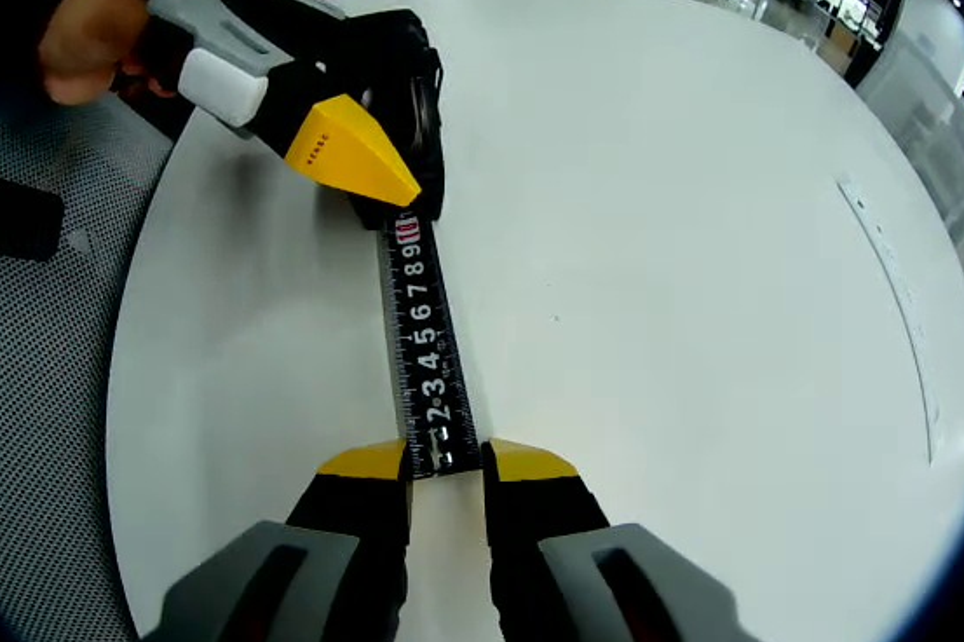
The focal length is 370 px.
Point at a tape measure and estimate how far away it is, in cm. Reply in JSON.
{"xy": [436, 423], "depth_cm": 11.7}
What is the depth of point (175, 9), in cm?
8.5
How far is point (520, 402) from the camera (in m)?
0.13
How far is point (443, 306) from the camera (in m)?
0.14
